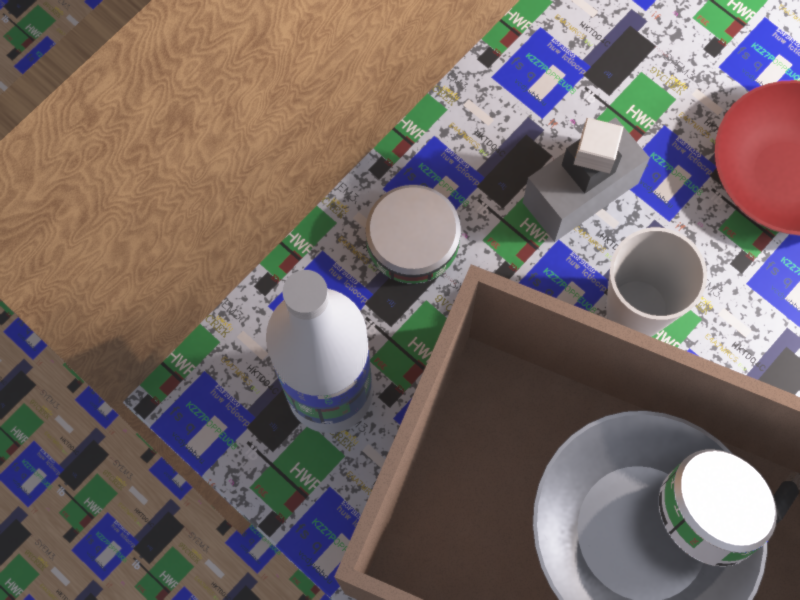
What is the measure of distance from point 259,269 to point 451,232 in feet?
0.587

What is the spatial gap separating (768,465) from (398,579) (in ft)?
1.101

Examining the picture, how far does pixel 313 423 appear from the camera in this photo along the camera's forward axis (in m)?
1.136

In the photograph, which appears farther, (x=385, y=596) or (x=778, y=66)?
(x=778, y=66)

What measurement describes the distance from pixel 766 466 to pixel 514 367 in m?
0.234

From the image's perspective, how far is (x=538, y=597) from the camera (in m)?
1.123

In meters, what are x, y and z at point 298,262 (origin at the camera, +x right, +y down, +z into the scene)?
(-0.093, -0.034, 1.213)

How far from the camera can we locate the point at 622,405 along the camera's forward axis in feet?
3.838

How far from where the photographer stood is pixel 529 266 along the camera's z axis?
1210mm

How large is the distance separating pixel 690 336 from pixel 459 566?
292mm

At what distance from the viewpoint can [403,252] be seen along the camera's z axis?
46.38 inches

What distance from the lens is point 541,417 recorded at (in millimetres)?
1167

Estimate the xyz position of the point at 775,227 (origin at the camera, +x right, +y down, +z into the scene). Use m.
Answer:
(0.332, -0.064, 1.175)

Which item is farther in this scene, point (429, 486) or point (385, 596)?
point (429, 486)

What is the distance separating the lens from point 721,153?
121.2cm

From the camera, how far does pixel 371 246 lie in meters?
1.182

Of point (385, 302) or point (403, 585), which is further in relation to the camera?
point (385, 302)
